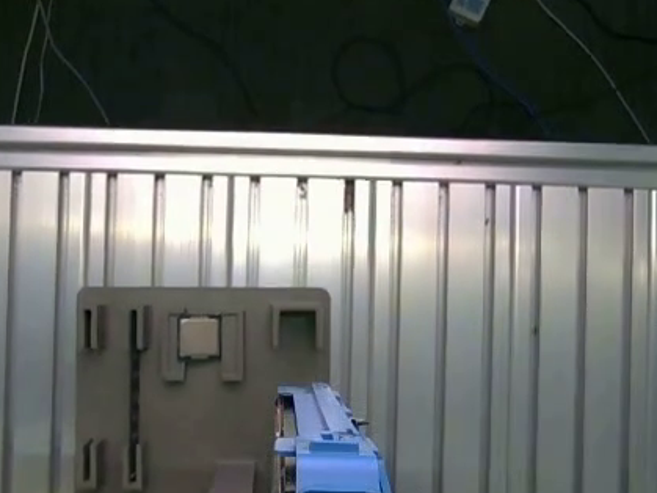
Input: I want the one farther from the camera, point column 138, row 121 or point column 458, row 168.
Output: I'd go with point column 138, row 121.
Input: Taking 70 cm as the threshold, is the grey holder plate at column 187, row 443 beyond it from the camera? Answer yes or no.
Output: No.
Input: How far into the scene is point column 596, row 118, counting from the camera? Report lengths in cm.
Output: Estimated at 145.7 cm.
Input: Estimate, in the real 3D scene, the distance from the grey holder plate at column 187, row 443 to point column 138, row 121. Report lengths in cm.
Output: That's roughly 101.0 cm.
